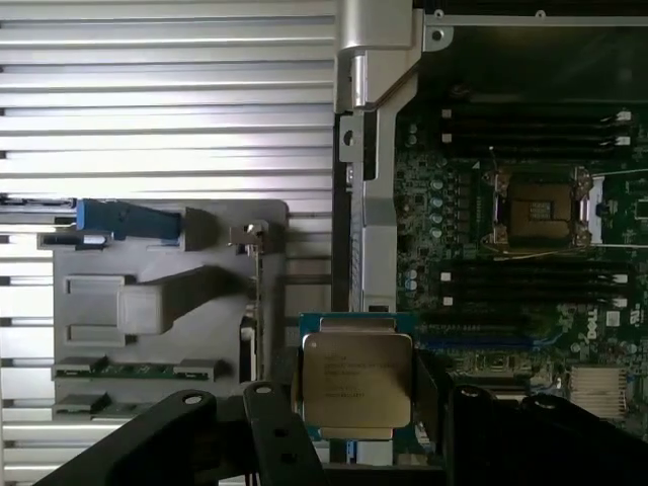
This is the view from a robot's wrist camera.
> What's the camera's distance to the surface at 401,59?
199 millimetres.
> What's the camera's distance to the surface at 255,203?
368 millimetres.
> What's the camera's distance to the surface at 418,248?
352 millimetres.
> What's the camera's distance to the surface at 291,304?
372 millimetres.
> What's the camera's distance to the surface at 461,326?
353 millimetres.
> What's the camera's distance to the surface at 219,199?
369 millimetres.
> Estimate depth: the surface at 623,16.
195 millimetres.
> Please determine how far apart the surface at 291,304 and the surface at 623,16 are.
301 millimetres.
